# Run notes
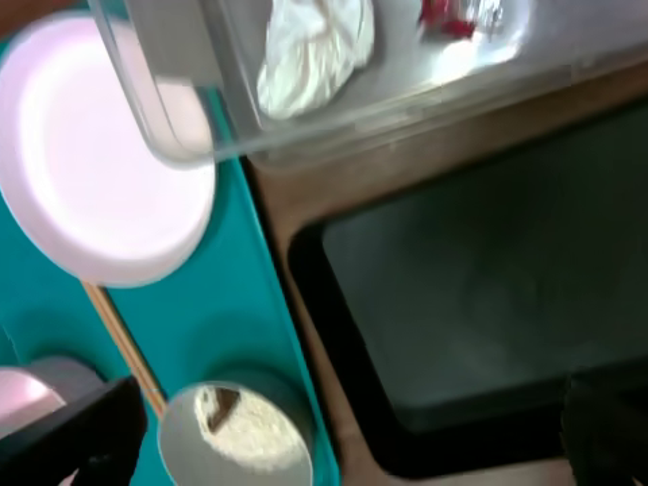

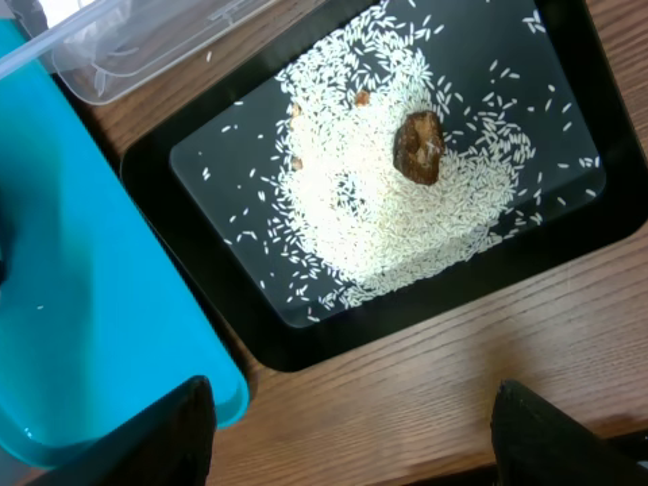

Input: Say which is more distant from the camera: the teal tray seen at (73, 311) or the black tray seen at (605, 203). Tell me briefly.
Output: It's the teal tray.
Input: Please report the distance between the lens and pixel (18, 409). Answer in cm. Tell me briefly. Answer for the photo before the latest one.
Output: Somewhere near 37.8 cm.
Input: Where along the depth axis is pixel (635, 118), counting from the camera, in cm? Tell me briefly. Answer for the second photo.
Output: Roughly 24.0 cm from the viewpoint.
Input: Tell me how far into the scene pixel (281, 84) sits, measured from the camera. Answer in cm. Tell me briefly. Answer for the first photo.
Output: Depth: 24.1 cm.
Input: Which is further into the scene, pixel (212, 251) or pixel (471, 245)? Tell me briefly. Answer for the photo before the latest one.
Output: The more distant is pixel (212, 251).
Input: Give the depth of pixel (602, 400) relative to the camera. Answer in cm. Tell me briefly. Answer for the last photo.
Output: Roughly 31.9 cm from the viewpoint.
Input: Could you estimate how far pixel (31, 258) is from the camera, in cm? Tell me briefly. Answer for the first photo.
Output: Somewhere near 38.4 cm.
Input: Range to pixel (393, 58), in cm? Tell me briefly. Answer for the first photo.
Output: Roughly 25.7 cm from the viewpoint.
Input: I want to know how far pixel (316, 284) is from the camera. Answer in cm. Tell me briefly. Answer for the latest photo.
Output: Depth: 32.9 cm.
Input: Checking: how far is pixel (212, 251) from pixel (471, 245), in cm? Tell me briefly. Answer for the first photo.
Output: Straight line: 18.6 cm.
